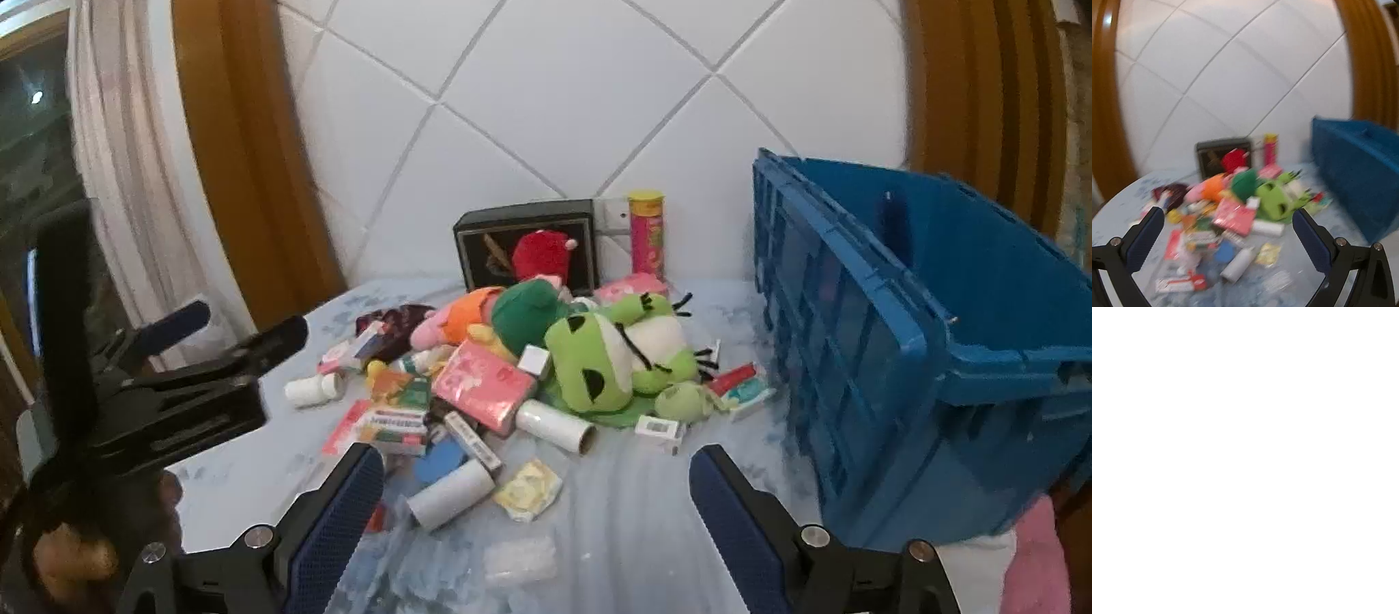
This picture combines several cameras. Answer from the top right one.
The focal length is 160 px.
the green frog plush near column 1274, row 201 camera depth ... 18.0 in
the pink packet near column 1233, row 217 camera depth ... 17.0 in
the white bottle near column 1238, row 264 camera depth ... 12.3 in
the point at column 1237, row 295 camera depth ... 10.0 in
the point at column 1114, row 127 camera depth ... 26.2 in
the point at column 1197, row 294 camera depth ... 9.8 in
